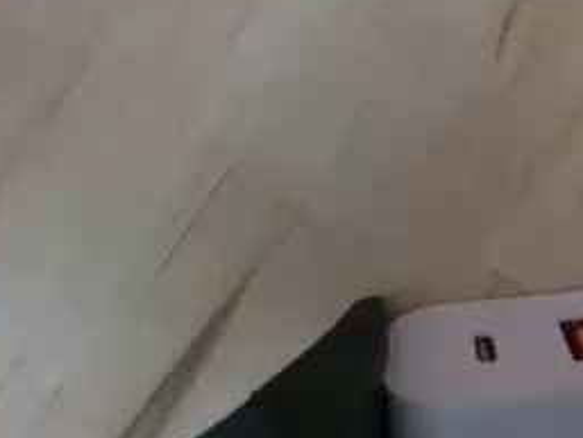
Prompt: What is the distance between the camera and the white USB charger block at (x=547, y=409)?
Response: 8.0cm.

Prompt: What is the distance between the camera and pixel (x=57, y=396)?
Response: 11.8cm.

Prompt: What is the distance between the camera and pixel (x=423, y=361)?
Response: 9.0cm.

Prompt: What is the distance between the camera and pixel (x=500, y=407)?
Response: 8.0cm.

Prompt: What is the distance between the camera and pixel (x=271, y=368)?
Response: 11.3cm.

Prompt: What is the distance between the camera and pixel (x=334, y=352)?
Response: 8.4cm.

